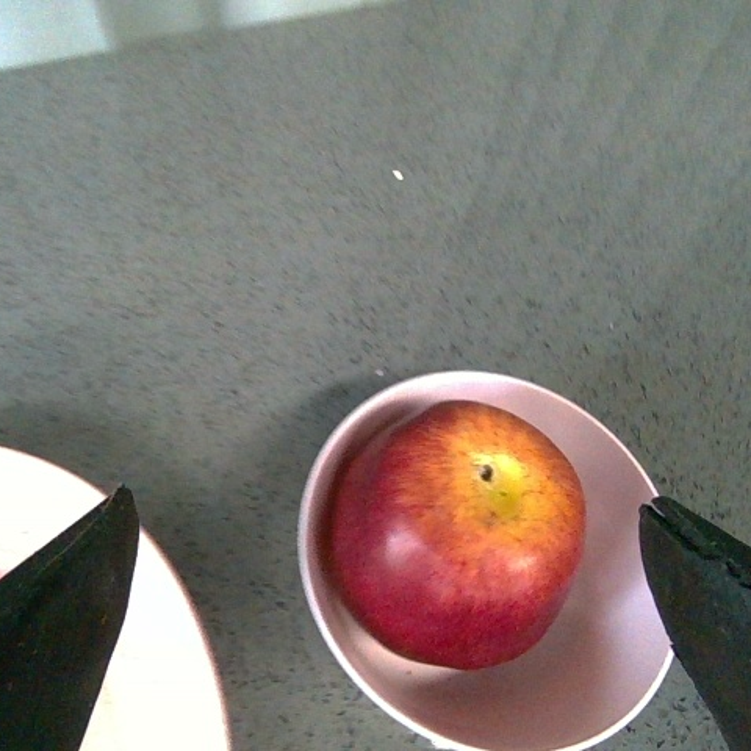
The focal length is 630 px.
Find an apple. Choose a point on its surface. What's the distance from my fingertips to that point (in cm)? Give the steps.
Where the fingertips would meet: at (380, 516), depth ≈ 10.2 cm
Apple: at (454, 543), depth ≈ 17.2 cm
Forward = object depth - fingertip depth = 17.2 - 10.2 = 7.0 cm
Right of the fingertips ≈ 2.7 cm
Down from the fingertips ≈ 2.3 cm
Distance = √(forward² + right² + down²) = √(7.0² + 2.7² + 2.3²) = 7.8 cm
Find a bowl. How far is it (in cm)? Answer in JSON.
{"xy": [574, 689], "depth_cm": 18.5}
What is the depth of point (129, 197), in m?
0.330
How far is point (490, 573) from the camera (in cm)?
17.1
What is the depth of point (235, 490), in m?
0.247
